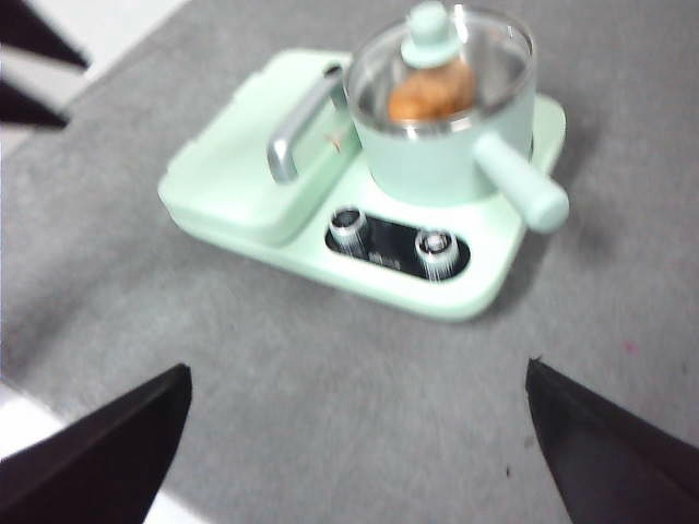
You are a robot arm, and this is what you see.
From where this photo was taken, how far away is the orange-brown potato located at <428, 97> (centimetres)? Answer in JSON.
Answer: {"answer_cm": 40.1}
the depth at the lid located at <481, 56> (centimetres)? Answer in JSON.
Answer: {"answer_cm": 42.3}
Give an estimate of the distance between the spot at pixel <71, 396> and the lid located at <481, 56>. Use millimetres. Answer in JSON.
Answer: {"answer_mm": 494}
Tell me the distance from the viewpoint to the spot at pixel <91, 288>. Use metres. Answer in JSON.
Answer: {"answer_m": 0.565}
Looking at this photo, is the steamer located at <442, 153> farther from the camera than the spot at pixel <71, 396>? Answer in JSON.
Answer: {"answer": false}
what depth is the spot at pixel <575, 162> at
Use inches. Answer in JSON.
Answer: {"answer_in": 19.8}
